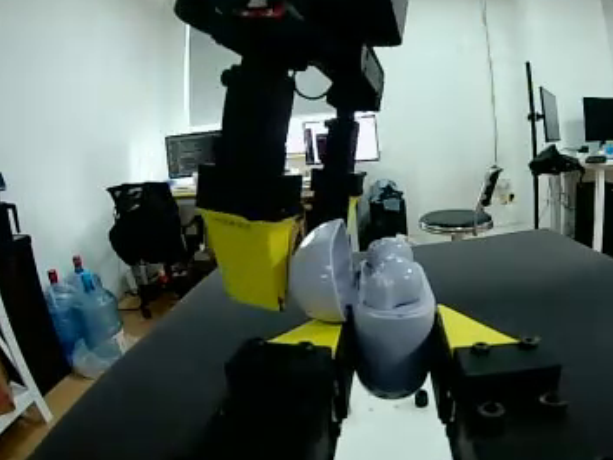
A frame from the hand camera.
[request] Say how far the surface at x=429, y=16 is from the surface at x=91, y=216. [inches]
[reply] 118.1
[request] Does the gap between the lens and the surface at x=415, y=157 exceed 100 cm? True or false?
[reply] True
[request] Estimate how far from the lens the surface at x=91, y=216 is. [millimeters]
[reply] 2233
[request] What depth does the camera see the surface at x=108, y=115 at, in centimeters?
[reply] 236.5
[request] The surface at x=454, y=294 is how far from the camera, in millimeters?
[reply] 451
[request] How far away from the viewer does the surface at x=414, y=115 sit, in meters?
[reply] 2.670
